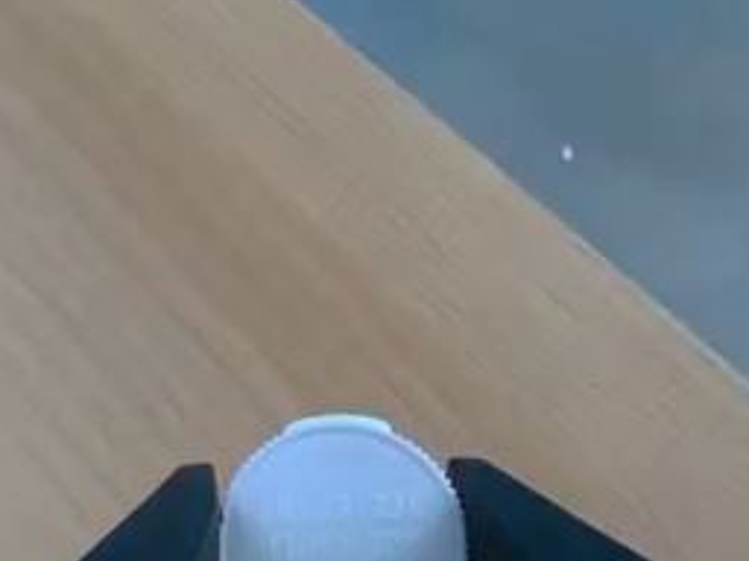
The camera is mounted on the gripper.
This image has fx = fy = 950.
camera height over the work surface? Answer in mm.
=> 159 mm
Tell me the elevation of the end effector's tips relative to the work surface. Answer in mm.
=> 48 mm
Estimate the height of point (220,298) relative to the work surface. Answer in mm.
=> 0 mm
